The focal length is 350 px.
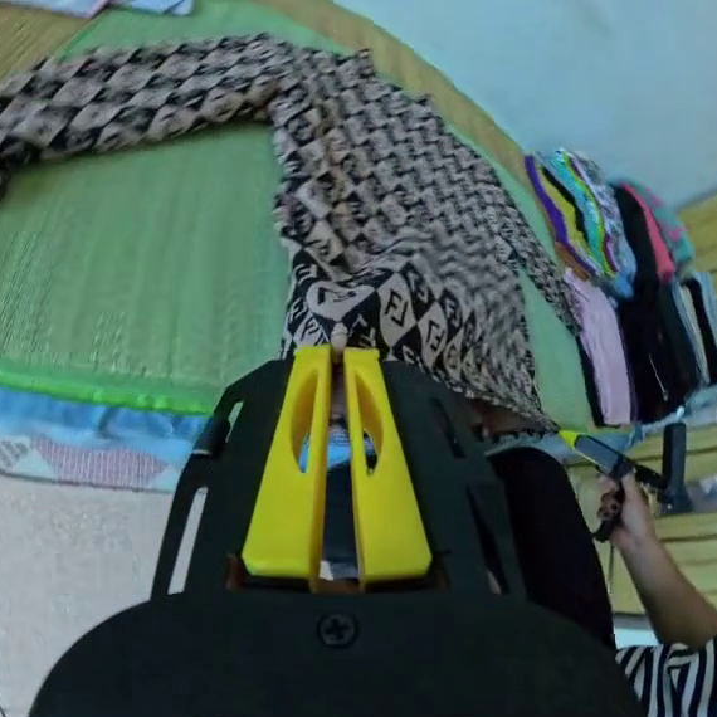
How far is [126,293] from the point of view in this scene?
254mm

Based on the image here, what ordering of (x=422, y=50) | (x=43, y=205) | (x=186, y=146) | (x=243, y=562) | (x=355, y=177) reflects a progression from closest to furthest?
(x=243, y=562)
(x=43, y=205)
(x=186, y=146)
(x=355, y=177)
(x=422, y=50)

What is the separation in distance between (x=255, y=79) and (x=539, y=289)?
766 mm

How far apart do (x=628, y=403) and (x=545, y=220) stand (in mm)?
700

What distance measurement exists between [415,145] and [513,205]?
392mm

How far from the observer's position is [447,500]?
7.4 cm

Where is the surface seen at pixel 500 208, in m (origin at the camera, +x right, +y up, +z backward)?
(0.350, 0.369, -0.788)

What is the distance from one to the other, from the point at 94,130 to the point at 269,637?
42.4 cm

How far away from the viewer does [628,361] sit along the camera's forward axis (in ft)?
3.82

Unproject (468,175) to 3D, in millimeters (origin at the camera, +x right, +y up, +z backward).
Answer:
(254, 417, -726)

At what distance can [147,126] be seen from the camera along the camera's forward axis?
0.937 ft

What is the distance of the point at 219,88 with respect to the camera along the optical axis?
13.08 inches

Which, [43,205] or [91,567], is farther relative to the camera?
[91,567]

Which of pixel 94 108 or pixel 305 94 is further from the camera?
pixel 305 94

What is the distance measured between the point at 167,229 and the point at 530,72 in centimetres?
125.8

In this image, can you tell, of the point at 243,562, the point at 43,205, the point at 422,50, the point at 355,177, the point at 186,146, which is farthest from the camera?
the point at 422,50

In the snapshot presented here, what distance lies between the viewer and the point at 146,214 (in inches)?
11.06

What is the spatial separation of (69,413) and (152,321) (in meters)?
0.10

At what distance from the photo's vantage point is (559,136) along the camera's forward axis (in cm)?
111.1

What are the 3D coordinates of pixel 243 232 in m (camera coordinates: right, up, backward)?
(-0.117, 0.130, -0.337)

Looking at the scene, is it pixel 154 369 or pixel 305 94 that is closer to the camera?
pixel 154 369

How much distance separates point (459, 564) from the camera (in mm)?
61

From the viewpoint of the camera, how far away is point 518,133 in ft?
3.69
